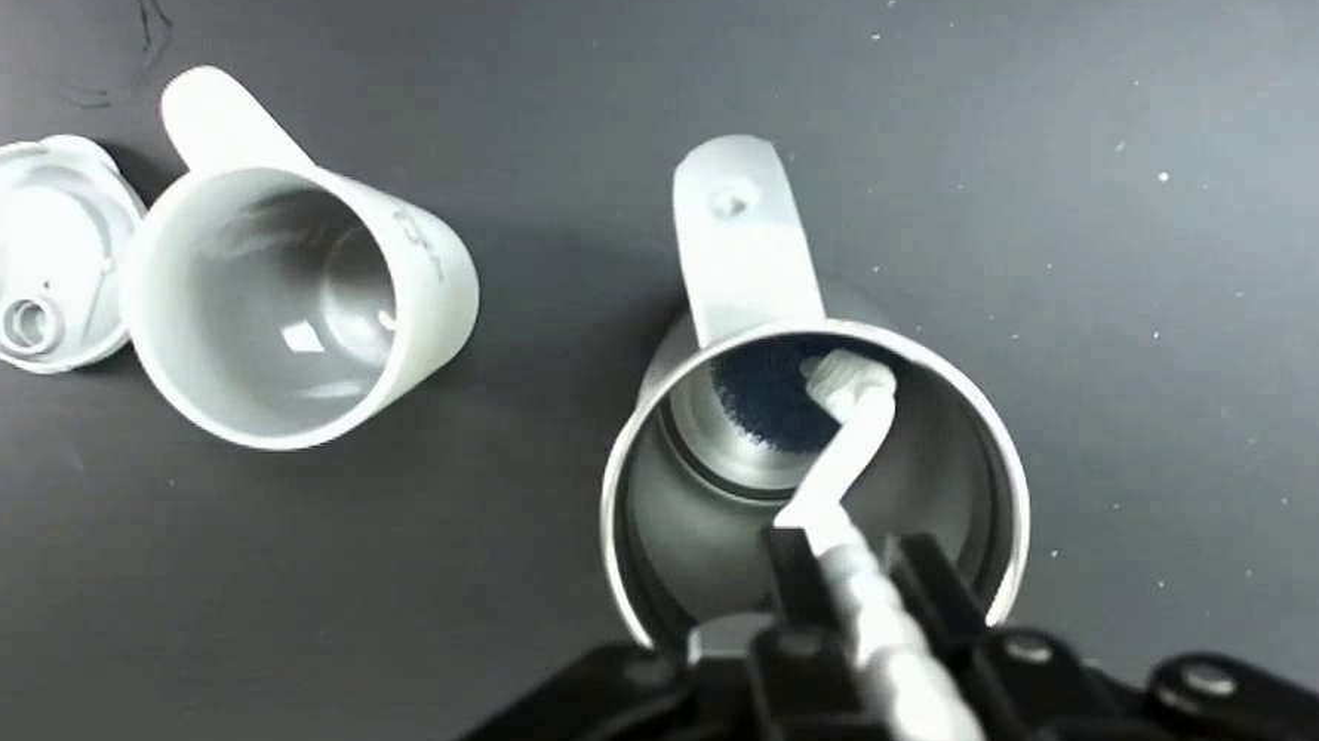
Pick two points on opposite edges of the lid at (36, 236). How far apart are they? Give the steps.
True span ≈ 9.3 cm
Endpoints: (17, 367), (51, 137)
Apparent span = √((51 − 17)² + (367 − 137)²) = 232 px
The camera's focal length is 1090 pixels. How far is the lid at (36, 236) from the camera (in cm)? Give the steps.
Distance = focal length × true span ÷ apparent span = 1090 × 9.3 ÷ 232 = 43.7 cm
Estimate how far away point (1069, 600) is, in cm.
45.4
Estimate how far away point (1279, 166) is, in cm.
41.2
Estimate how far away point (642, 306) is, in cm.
43.8
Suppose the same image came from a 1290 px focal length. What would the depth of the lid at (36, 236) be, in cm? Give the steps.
Distance = focal length × true span ÷ apparent span = 1290 × 9.3 ÷ 232 = 51.7 cm
